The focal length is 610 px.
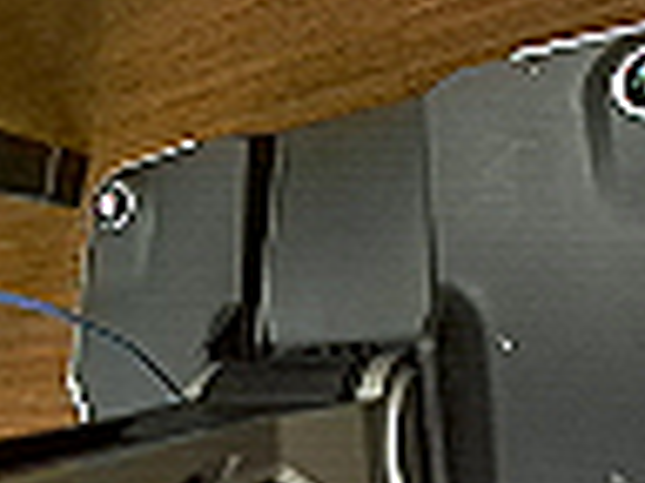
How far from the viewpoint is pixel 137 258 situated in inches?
25.78

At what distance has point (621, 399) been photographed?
40.1cm

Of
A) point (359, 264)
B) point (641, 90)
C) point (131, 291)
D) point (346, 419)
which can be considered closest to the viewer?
point (346, 419)

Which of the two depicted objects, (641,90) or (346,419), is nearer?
(346,419)

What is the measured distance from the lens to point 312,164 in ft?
2.03

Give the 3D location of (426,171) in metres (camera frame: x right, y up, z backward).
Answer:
(0.086, 0.059, -0.499)

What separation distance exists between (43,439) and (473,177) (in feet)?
1.13

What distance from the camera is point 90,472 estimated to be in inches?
8.56

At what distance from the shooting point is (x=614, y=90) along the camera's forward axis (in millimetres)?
431

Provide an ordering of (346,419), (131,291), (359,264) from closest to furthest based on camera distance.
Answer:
(346,419) < (359,264) < (131,291)

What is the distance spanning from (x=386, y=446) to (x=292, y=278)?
0.23 m

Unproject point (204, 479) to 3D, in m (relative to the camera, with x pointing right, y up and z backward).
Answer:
(-0.036, -0.073, -0.188)

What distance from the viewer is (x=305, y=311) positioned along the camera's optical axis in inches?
22.28

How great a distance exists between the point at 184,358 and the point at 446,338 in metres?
0.26

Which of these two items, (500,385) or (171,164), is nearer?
(500,385)

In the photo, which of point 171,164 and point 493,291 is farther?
point 171,164

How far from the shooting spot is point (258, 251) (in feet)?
1.96

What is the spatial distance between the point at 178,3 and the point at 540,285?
2.353ft

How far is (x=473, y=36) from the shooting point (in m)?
0.63

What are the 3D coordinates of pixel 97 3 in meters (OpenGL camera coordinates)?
(-0.388, 0.413, -1.041)

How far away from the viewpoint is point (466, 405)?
17.22 inches

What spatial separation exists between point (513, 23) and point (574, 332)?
34.0cm

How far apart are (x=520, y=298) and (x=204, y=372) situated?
25.0 centimetres
